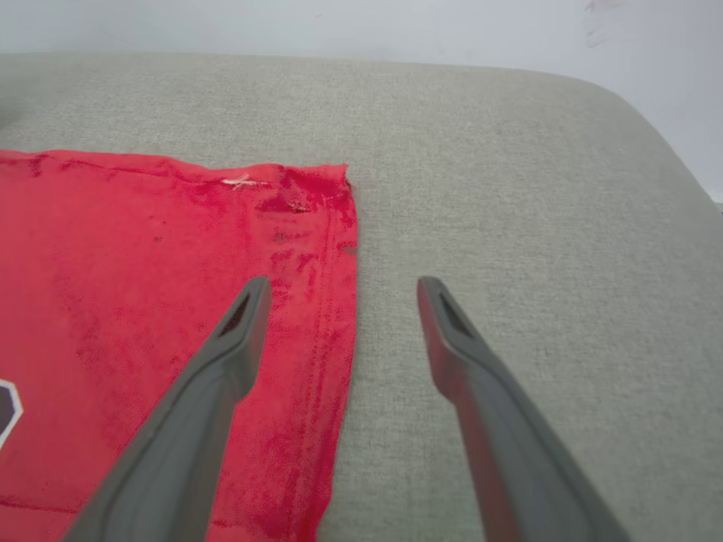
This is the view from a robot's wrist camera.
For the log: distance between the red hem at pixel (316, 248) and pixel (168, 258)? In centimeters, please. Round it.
approx. 8 cm

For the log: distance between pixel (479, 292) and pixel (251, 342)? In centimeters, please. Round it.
approx. 14 cm

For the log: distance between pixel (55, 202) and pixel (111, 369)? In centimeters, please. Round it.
approx. 12 cm

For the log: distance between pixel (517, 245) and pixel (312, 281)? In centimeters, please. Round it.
approx. 12 cm

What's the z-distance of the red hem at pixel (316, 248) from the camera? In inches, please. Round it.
approx. 8 in

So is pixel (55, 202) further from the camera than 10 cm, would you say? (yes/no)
yes

